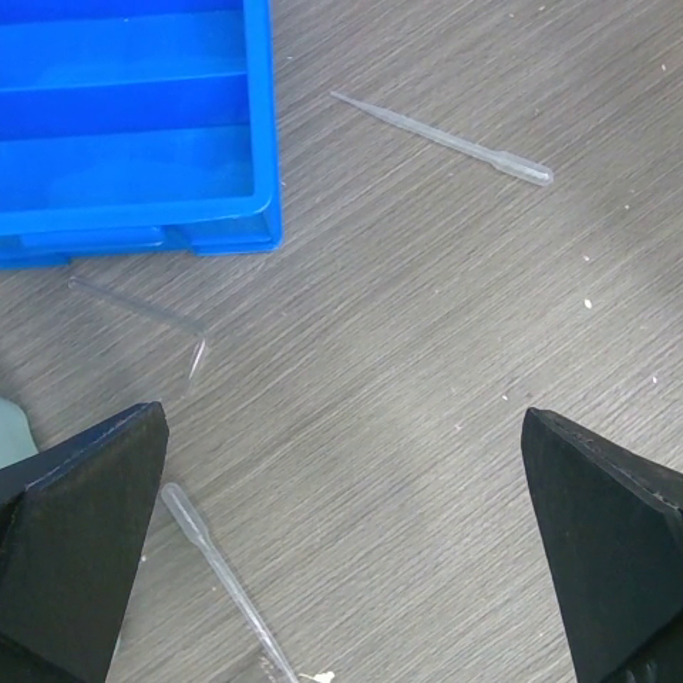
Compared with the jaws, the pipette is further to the right in the image.
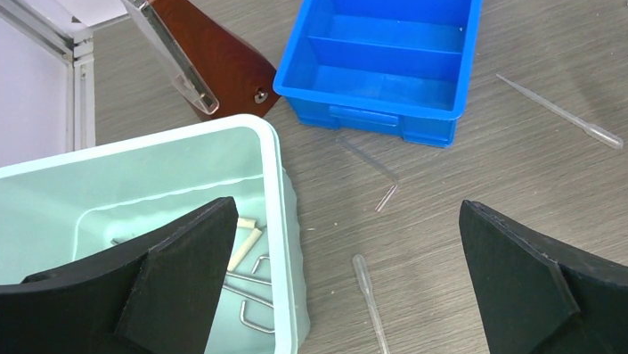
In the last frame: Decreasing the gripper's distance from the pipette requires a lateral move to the right.
